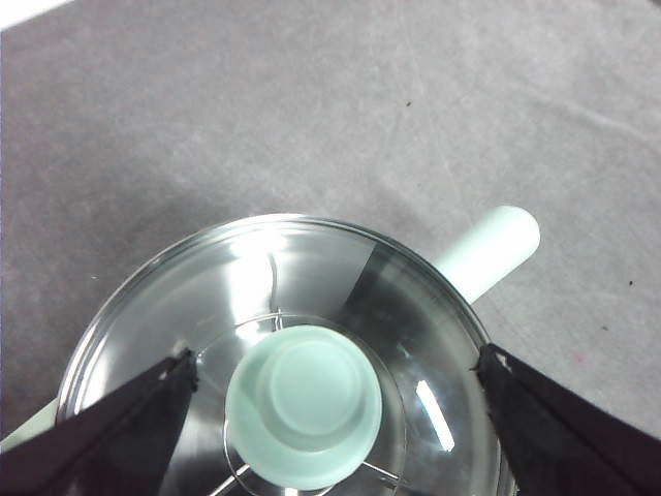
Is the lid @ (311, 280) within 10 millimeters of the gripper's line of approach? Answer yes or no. no
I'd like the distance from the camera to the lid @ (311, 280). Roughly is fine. around 211 millimeters
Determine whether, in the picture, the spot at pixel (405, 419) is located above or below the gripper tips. below
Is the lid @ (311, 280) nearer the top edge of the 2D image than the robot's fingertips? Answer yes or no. yes
